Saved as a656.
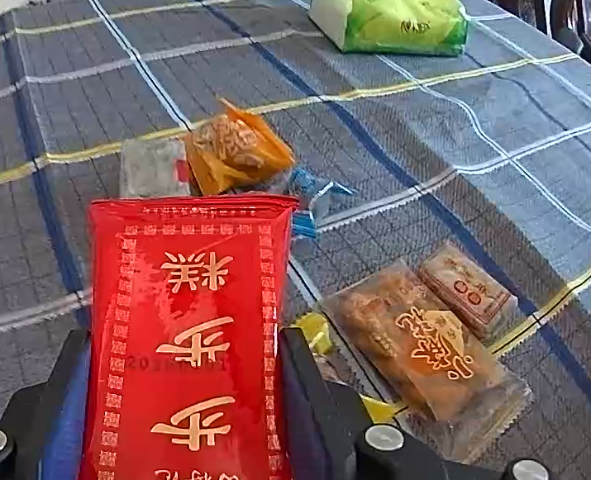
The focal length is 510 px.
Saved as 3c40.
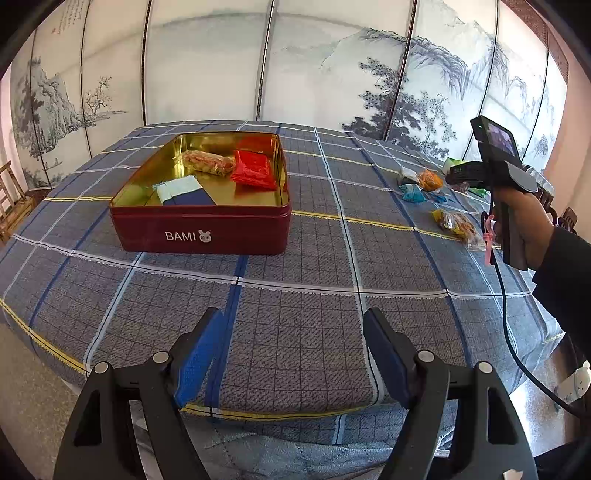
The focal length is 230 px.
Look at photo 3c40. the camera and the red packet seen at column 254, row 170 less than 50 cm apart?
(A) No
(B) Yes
(B) Yes

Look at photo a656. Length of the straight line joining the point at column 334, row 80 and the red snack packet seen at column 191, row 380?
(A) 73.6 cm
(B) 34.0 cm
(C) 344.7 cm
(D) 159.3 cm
(B) 34.0 cm

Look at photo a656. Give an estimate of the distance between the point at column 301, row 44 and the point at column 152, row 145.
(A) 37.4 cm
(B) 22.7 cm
(B) 22.7 cm

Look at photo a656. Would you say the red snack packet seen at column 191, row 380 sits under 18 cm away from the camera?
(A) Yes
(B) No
(A) Yes

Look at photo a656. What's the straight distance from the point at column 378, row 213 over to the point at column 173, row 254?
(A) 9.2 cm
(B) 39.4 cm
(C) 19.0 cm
(C) 19.0 cm

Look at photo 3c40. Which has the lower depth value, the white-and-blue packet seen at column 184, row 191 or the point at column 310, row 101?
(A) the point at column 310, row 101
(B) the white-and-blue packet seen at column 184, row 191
(B) the white-and-blue packet seen at column 184, row 191

